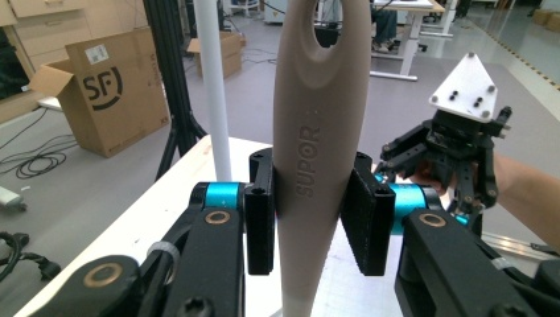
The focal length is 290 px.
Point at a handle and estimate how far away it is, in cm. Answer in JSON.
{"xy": [321, 74], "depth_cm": 7.4}
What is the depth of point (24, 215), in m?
1.331
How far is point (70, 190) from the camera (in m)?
1.476
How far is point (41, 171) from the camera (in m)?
1.607
